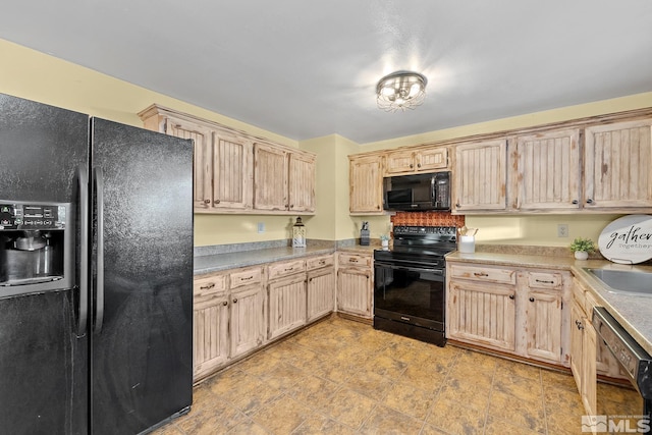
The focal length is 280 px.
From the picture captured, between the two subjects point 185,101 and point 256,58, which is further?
point 185,101

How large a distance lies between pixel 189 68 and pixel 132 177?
3.43ft

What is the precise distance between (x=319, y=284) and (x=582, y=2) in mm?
3021

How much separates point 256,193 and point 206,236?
27.0 inches

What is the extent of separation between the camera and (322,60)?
2008mm

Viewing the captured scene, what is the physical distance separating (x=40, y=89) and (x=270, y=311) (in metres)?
2.44

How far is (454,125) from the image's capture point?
3.37 m

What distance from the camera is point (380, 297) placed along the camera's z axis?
3.23 m

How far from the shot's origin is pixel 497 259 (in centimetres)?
267

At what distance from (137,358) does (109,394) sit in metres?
0.20

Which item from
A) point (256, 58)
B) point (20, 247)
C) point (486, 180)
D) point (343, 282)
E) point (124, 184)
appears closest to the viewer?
point (20, 247)

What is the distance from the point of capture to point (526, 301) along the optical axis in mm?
2482

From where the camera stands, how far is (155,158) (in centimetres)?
170

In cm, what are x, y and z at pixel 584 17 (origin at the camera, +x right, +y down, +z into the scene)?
(143, -110, 156)

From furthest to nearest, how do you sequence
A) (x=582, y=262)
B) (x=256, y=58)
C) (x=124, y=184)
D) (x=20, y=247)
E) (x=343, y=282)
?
(x=343, y=282), (x=582, y=262), (x=256, y=58), (x=124, y=184), (x=20, y=247)

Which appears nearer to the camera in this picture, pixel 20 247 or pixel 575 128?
pixel 20 247

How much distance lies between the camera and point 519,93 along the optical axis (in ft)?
8.19

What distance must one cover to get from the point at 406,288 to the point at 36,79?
3.52 metres

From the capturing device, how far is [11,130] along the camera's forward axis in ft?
4.09

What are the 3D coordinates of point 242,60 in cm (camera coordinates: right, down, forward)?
(-60, -112, 202)

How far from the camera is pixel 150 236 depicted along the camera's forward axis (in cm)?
167

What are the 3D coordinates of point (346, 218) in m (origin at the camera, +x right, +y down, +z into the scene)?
(0.29, 0.01, 3.92)

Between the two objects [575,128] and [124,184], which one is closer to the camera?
[124,184]
